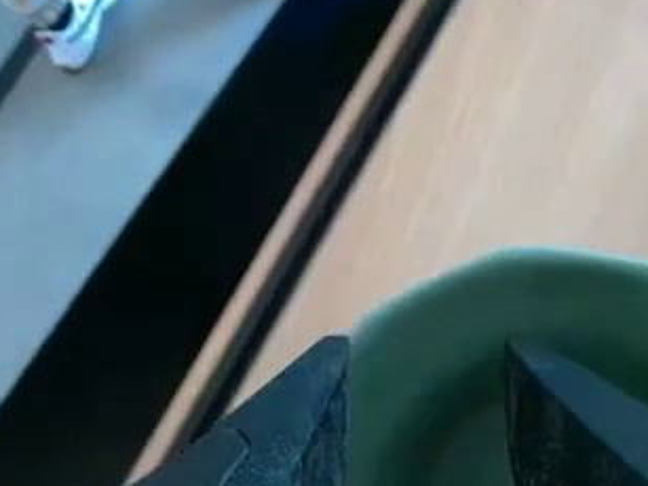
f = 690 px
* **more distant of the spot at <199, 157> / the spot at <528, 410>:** the spot at <199, 157>
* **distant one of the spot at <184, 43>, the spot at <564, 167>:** the spot at <184, 43>
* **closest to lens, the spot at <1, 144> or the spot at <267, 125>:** the spot at <267, 125>
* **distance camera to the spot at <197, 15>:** 133.3 cm
